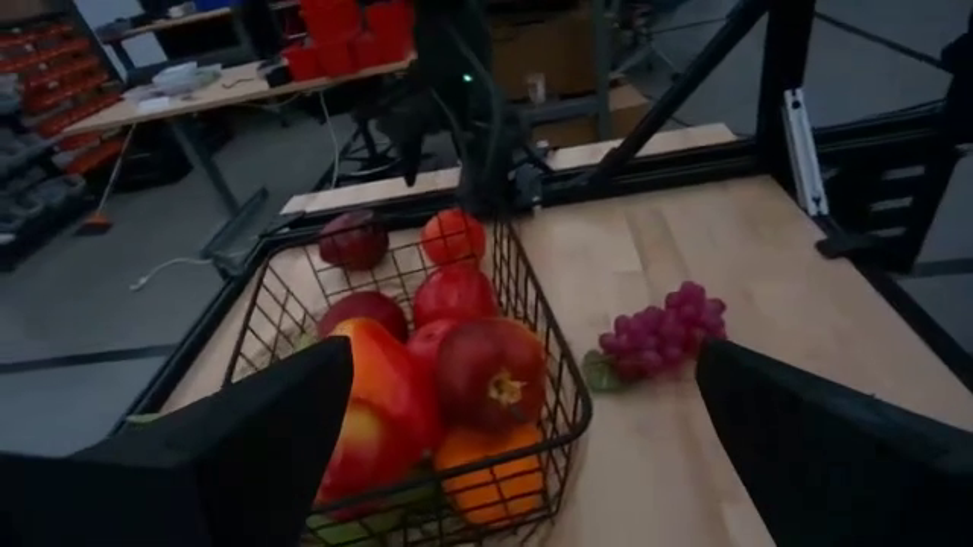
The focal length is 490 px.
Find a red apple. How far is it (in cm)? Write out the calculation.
Pixel: (353, 243)
Edge pixels: (318, 240), (388, 240)
Apparent span = 388 - 318 = 70 px
Real span: about 8.9 cm
Depth = focal length * real span / apparent span = 490 * 8.9 / 70 = 62.3 cm
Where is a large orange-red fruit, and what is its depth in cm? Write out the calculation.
Pixel: (491, 363)
Edge pixels: (491, 318), (491, 430)
Apparent span = 430 - 318 = 112 px
Real span: about 7.1 cm
Depth = focal length * real span / apparent span = 490 * 7.1 / 112 = 31.1 cm
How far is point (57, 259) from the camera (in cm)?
351.5
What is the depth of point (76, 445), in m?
1.924
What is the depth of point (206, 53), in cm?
445.8
